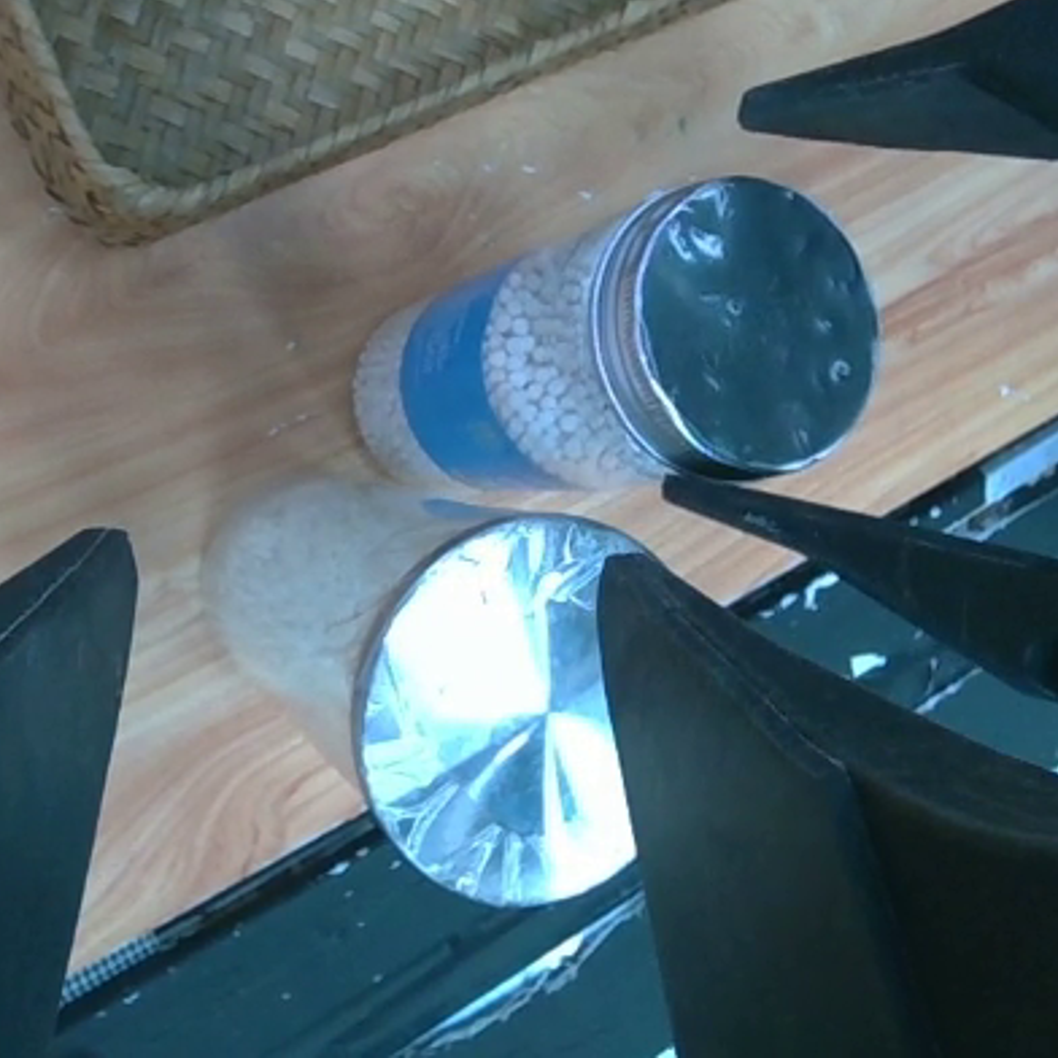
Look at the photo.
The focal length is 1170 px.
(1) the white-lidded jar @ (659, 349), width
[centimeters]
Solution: about 5.0 centimeters
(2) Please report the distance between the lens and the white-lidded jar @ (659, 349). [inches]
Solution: about 8.3 inches
